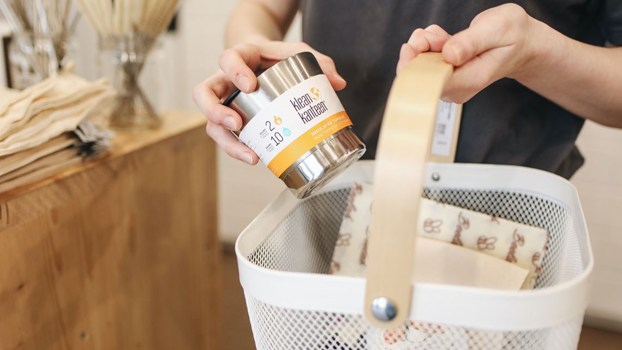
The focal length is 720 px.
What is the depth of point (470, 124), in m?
0.755
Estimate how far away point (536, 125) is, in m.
0.762
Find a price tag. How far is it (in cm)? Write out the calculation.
Position in the image: (446, 129)
Edge pixels: (442, 156), (449, 102)
Apparent span = sqrt((449 - 442)^2 + (156 - 102)^2) = 54 px
Real span: about 5.7 cm
Depth = focal length * real span / apparent span = 720 * 5.7 / 54 = 76.0 cm
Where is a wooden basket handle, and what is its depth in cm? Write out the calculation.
Position in the image: (400, 187)
Edge pixels: (379, 327), (420, 54)
Apparent span = sqrt((420 - 379)^2 + (327 - 54)^2) = 276 px
Real span: about 18.6 cm
Depth = focal length * real span / apparent span = 720 * 18.6 / 276 = 48.5 cm
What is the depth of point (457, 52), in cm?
54.8
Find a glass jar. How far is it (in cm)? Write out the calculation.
Position in the image: (131, 79)
Edge pixels: (124, 34), (140, 130)
Apparent span = sqrt((140 - 124)^2 + (130 - 34)^2) = 97 px
Real span: about 14.1 cm
Depth = focal length * real span / apparent span = 720 * 14.1 / 97 = 104.7 cm
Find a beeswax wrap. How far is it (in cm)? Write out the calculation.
Position in the image: (447, 231)
Edge pixels: (341, 230), (544, 252)
Apparent span = sqrt((544 - 341)^2 + (252 - 230)^2) = 204 px
Real span: about 20.2 cm
Depth = focal length * real span / apparent span = 720 * 20.2 / 204 = 71.3 cm
